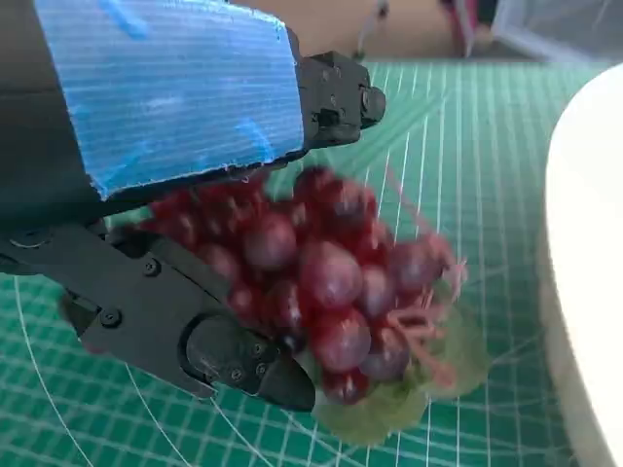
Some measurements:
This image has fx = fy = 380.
measured depth of the spot at (518, 119) = 24.3 cm
the spot at (236, 438) observed depth = 13.8 cm
camera-nearest of the spot at (618, 189) and the grapes seen at (331, 282) = The grapes seen at (331, 282)
